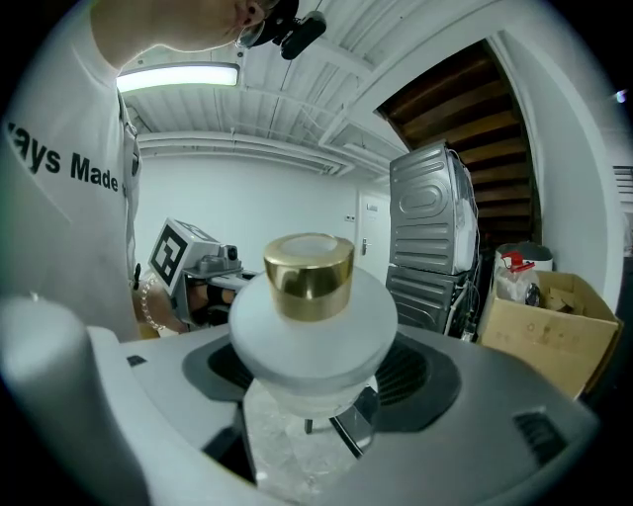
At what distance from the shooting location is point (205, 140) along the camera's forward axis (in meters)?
1.339

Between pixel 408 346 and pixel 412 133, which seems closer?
pixel 408 346

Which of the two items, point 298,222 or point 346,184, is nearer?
point 298,222

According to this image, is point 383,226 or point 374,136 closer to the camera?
point 374,136

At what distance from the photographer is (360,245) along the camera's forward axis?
2788mm

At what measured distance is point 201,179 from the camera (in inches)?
62.78

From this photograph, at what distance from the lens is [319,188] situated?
236.5 centimetres

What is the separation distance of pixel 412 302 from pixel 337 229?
184.5 cm

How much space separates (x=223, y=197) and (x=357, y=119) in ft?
6.195

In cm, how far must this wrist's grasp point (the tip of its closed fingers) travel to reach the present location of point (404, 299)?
106.4

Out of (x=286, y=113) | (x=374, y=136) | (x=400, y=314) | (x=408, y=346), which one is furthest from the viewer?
(x=374, y=136)

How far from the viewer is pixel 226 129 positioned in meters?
1.589

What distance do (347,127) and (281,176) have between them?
1152 mm

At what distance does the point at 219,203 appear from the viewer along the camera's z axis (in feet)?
5.671

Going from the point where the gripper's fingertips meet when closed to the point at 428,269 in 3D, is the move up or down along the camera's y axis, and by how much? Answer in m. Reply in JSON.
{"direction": "down", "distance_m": 0.070}

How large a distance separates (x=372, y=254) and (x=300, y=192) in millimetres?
1843

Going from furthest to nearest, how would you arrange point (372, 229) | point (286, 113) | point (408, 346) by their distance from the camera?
point (372, 229)
point (286, 113)
point (408, 346)

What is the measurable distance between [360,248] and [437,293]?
2.087 meters

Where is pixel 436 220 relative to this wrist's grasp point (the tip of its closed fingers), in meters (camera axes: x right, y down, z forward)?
(0.719, -0.224, 0.644)

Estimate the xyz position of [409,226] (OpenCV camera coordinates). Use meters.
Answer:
(0.626, -0.153, 0.918)

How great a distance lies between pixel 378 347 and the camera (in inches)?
2.46

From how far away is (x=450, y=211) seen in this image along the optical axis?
0.672 metres

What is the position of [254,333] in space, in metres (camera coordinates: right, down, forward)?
(-0.031, 0.041, 0.064)

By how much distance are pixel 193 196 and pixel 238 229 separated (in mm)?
779

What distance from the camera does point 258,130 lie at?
5.622ft

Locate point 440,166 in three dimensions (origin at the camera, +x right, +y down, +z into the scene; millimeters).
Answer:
(748, -506, 689)

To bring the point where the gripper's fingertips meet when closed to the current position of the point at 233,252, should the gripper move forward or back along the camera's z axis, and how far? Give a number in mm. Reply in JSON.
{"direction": "forward", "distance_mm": 106}
